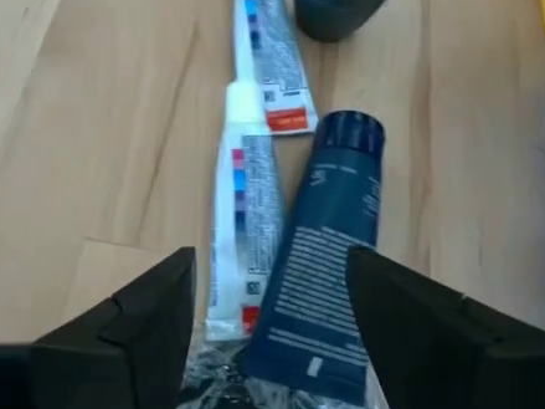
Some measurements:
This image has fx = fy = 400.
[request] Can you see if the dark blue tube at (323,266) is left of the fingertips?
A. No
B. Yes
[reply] A
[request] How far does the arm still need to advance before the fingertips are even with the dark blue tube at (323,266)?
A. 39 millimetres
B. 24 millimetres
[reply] B
